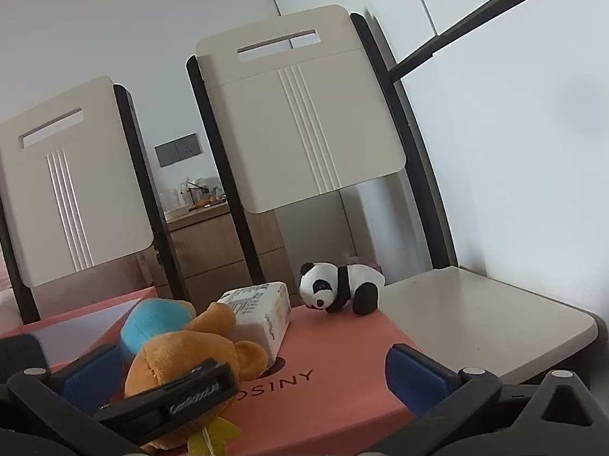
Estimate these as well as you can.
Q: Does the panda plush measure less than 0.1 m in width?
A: Yes.
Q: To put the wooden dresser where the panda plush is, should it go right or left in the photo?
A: right
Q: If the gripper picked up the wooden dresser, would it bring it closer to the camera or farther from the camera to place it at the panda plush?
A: closer
